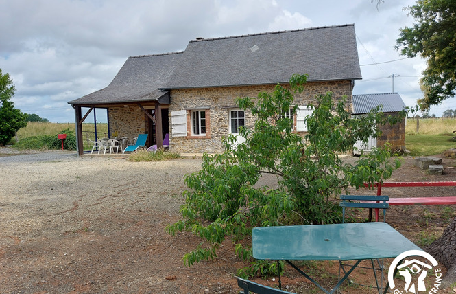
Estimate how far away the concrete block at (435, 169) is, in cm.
766.8
